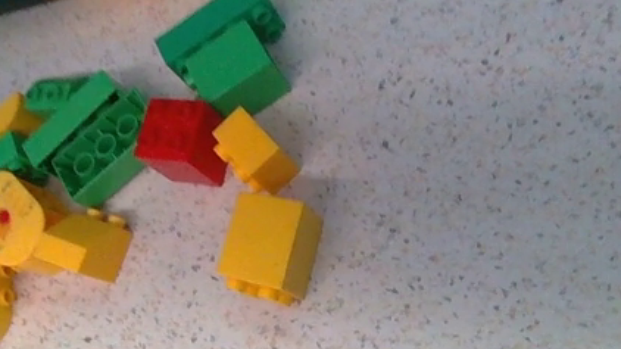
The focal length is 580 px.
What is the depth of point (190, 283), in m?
0.289
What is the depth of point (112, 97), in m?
0.318
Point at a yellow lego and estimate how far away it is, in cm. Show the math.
Position in the image: (271, 245)
Edge pixels: (257, 297), (282, 197)
Size in pixels = sqrt((282 - 257)**2 + (297 - 197)**2) = 103 px
Real size ~ 4.4 cm
Distance from the camera = focal length * real size / size in pixels = 580 * 4.4 / 103 = 24.8 cm
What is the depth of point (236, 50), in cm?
28.6
